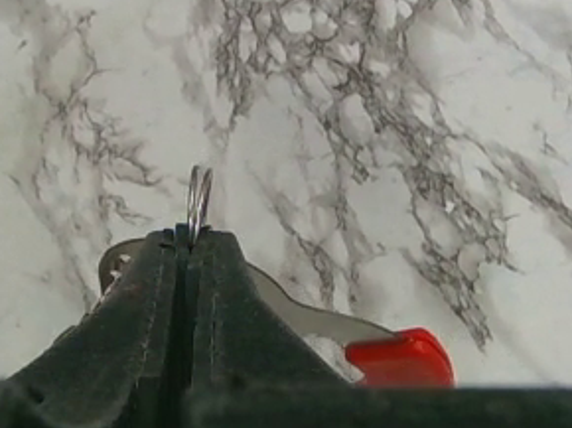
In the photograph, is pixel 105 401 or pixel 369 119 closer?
pixel 105 401

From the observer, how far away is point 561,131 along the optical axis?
0.53 metres

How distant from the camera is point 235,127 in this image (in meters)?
0.50

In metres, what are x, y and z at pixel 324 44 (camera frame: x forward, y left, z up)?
(0.543, -0.027, 0.120)

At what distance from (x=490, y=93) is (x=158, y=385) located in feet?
1.63

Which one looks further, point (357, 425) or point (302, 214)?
point (302, 214)

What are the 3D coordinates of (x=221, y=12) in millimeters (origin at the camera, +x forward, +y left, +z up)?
(547, 46, 145)

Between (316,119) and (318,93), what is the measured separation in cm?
2.1

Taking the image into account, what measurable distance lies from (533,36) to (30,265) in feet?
1.27

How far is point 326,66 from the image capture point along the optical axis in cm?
53.5

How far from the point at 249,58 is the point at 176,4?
0.07 meters

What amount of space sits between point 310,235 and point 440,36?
192 mm

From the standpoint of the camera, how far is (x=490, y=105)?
1.755ft

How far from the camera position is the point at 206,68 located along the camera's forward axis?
1.714ft

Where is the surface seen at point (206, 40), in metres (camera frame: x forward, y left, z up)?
(0.533, 0.056, 0.122)

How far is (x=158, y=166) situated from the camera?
0.48m

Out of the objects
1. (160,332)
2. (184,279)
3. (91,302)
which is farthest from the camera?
(91,302)

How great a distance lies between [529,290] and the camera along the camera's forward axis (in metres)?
0.47

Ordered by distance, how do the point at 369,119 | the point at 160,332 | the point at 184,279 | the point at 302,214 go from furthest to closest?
the point at 369,119, the point at 302,214, the point at 184,279, the point at 160,332

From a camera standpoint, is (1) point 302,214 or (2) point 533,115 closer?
(1) point 302,214

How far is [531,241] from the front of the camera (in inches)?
19.24

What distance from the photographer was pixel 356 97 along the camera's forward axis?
525 millimetres

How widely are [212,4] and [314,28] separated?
7.6cm
